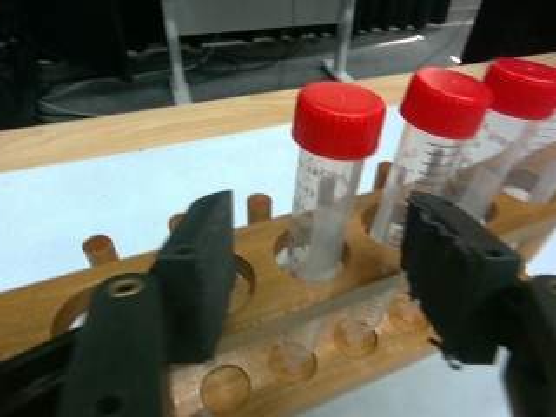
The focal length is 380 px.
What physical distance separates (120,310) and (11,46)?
67.23 inches

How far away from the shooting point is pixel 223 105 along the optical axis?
1.267ft

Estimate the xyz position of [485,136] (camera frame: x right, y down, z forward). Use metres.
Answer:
(0.062, -0.022, 0.111)

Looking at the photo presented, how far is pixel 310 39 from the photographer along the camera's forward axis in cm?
215.0

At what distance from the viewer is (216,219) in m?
0.085

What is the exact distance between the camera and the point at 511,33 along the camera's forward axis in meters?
1.245

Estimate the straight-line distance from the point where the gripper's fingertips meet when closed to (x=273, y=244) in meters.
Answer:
0.013

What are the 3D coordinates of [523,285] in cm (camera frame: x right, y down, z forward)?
(4.3, 1.4, 6.5)

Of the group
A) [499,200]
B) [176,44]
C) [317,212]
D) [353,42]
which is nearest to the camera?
[317,212]

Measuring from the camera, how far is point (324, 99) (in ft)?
0.276

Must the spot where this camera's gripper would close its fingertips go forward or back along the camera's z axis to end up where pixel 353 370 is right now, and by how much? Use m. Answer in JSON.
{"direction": "forward", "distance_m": 0.045}

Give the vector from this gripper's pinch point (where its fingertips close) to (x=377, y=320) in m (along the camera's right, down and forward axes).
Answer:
(0.029, 0.038, 0.039)

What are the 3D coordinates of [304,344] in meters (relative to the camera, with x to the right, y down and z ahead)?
(0.011, 0.053, 0.147)

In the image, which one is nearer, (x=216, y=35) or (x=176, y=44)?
(x=176, y=44)

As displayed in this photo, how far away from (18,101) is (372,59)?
5.224 feet

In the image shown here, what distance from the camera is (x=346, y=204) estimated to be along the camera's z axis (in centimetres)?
9.9

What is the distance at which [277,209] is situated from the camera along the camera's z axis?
0.819ft

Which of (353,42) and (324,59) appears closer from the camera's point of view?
(324,59)

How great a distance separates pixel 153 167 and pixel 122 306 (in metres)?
0.230

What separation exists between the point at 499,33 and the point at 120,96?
4.837 feet

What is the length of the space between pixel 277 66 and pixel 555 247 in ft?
5.891

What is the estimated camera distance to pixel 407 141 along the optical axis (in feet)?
0.336

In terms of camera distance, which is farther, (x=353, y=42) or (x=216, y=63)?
(x=353, y=42)

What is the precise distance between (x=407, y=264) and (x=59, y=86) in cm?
193.1

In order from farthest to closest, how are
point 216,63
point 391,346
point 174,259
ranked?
point 216,63 > point 391,346 > point 174,259

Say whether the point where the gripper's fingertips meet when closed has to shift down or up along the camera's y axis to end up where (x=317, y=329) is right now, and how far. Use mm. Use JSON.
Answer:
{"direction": "down", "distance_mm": 39}

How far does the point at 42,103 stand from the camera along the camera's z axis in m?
1.548
